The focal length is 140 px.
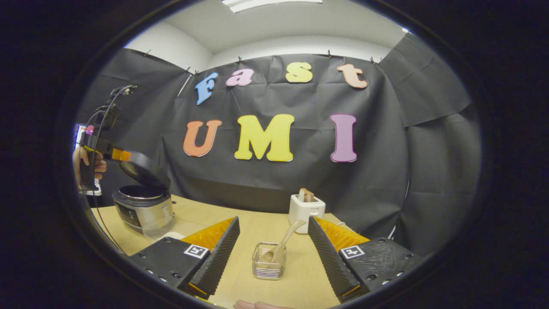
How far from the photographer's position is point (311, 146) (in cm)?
73.1

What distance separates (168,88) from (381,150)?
5.934 feet

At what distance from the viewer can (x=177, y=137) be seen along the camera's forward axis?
0.953 meters

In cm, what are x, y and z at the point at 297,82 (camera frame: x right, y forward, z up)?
(17.2, 80.6, 67.2)

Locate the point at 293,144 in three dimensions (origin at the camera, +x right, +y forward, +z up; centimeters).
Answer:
(11.5, 76.0, 14.2)

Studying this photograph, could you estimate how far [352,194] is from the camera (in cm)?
67.9

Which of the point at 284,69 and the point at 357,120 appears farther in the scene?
the point at 284,69

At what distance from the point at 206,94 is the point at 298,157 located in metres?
1.018

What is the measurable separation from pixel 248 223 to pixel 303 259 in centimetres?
35.2

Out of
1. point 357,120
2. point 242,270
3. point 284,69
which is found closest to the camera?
point 242,270

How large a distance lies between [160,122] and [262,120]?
933 mm

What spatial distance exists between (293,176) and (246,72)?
1036mm

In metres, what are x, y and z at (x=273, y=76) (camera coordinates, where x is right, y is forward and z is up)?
(0.009, 0.855, 0.771)

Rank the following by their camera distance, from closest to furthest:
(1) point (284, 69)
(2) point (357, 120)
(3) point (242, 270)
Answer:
(3) point (242, 270) → (2) point (357, 120) → (1) point (284, 69)

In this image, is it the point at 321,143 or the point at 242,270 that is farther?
the point at 321,143

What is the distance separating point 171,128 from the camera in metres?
0.969

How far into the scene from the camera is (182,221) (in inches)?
20.23

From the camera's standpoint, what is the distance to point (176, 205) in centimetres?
70.2

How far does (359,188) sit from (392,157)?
0.307 metres

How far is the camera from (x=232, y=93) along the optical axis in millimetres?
915

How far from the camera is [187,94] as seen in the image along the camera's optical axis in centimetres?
103.1

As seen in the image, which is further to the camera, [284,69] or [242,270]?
[284,69]

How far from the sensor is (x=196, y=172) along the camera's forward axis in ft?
2.870
